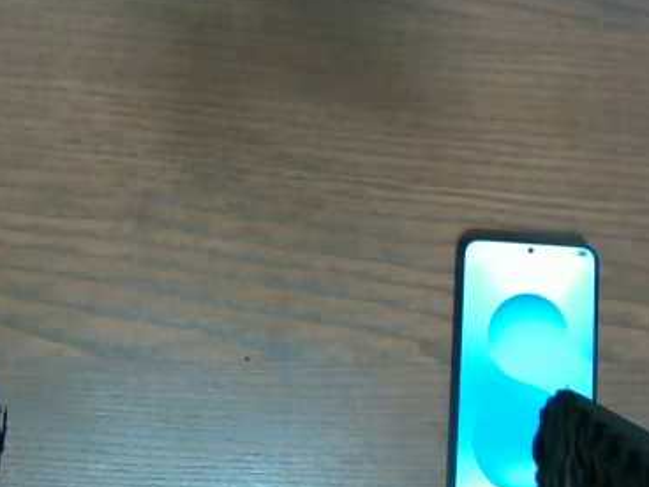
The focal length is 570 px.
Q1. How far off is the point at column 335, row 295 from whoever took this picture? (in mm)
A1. Roughly 301 mm

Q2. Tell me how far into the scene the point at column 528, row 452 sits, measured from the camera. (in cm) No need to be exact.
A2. Roughly 31 cm

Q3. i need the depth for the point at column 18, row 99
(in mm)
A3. Roughly 277 mm

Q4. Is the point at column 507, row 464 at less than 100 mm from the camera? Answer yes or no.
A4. No

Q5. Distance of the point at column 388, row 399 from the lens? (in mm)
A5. Roughly 303 mm

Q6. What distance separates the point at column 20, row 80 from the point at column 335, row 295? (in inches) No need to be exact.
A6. Roughly 8 in

